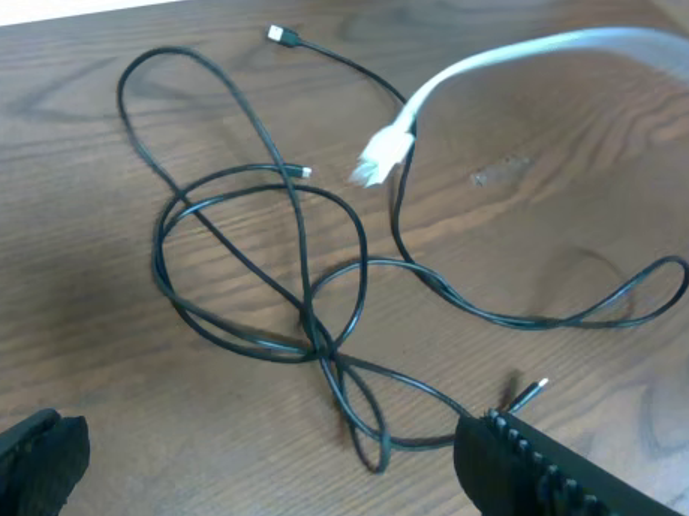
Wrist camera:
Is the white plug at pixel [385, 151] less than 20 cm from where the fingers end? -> No
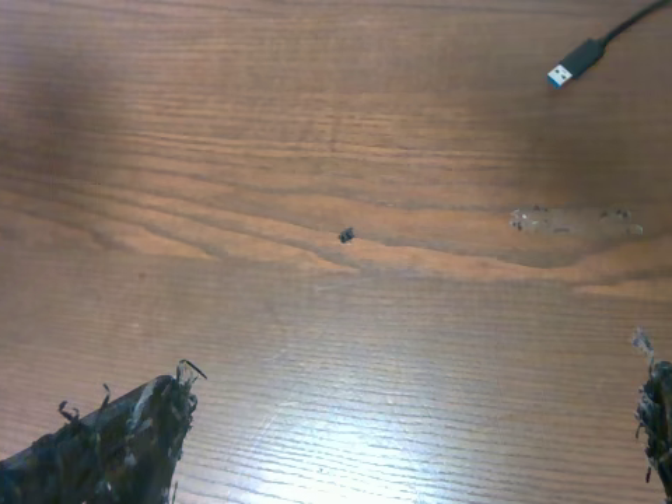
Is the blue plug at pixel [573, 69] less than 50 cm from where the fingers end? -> Yes
